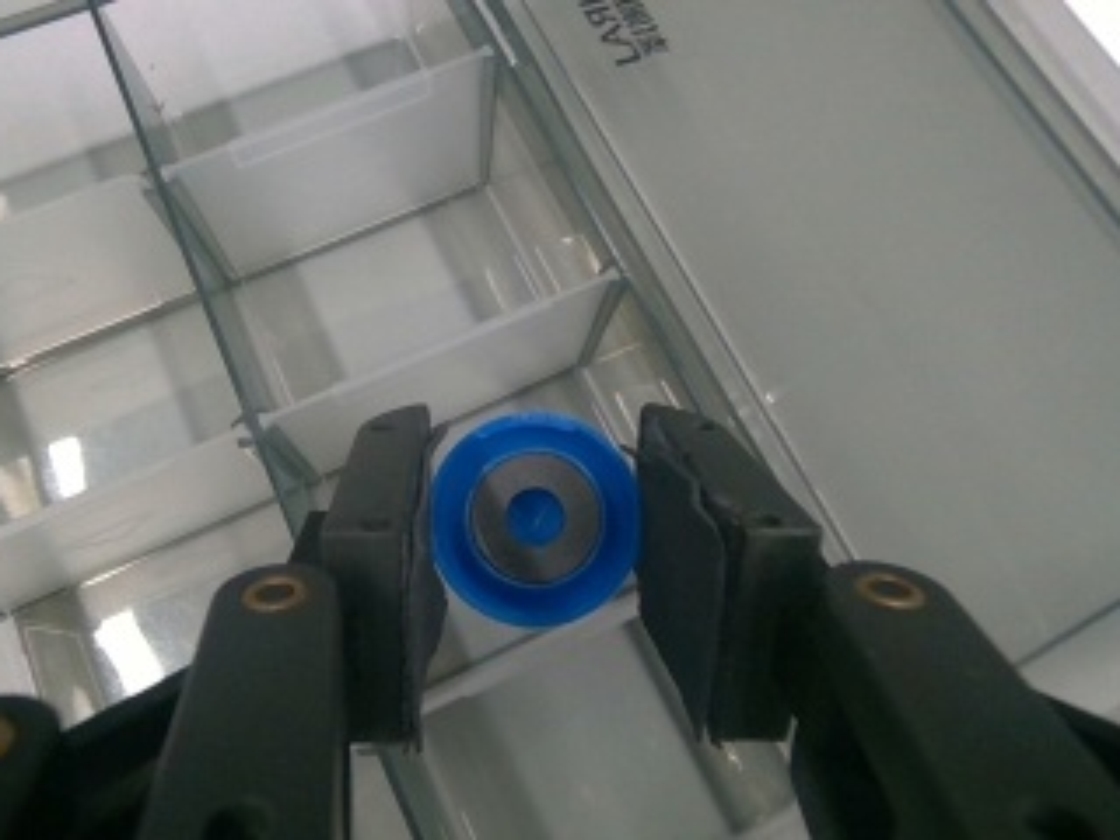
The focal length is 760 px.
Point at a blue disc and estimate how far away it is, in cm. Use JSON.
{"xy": [565, 505], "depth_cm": 9.1}
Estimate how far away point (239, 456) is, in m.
0.123
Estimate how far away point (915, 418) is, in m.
0.157
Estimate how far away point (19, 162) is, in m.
0.172
